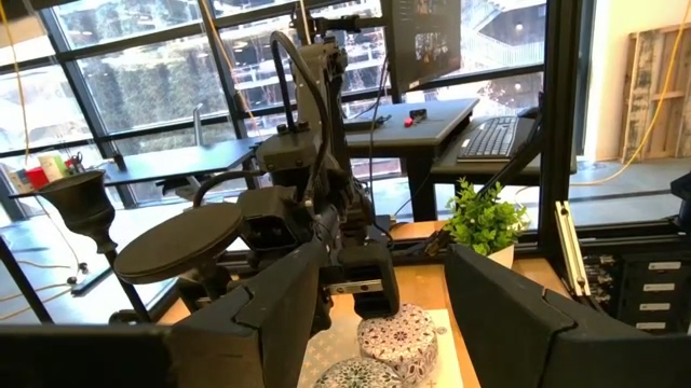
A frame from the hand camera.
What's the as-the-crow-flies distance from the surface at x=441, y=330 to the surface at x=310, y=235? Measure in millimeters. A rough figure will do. Roughly 153 mm
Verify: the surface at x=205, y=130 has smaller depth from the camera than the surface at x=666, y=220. No
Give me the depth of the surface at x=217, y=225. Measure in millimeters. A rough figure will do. Roughly 196 mm
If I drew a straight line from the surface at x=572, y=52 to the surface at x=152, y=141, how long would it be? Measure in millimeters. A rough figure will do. Roughly 3984 mm
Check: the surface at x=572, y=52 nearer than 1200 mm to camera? Yes
